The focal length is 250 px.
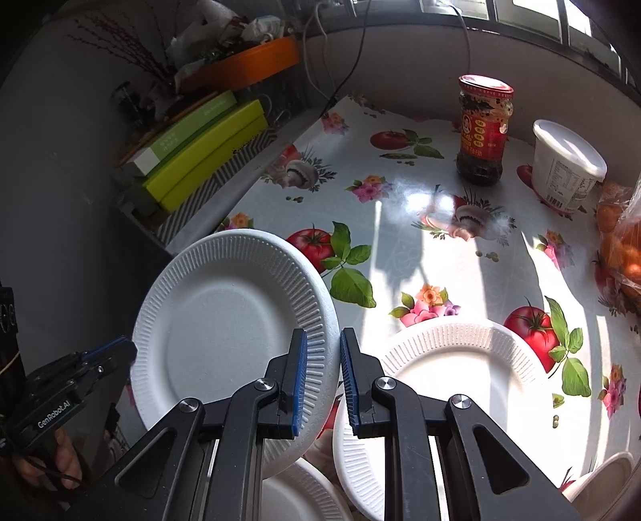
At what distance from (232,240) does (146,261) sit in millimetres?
996

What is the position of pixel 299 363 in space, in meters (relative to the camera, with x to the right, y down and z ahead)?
(-0.008, 0.036, 0.092)

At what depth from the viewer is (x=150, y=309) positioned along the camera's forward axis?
16.7 centimetres

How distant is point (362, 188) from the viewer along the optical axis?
30.2 centimetres

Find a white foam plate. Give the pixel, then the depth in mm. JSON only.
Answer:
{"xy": [232, 321], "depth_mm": 152}

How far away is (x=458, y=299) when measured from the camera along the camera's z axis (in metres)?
0.193

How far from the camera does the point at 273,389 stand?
0.075 meters

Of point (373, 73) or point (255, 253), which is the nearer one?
point (255, 253)

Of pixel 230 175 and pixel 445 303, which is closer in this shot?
pixel 445 303

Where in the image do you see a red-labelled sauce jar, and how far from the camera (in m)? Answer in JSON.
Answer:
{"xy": [483, 128], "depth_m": 0.192}

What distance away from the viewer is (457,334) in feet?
0.560

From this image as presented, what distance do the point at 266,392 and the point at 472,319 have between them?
0.173m

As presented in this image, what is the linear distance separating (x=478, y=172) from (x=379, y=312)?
8.58 inches

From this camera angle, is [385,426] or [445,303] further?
[445,303]

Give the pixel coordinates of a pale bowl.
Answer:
[601, 477]

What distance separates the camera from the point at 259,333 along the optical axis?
14.4cm

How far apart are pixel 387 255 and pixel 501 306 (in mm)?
124

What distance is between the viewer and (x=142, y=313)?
0.165 meters

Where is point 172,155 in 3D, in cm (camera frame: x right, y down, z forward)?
(-25.9, -20.5, 34.1)

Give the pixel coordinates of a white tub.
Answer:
[565,168]

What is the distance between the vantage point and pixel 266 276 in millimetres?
154
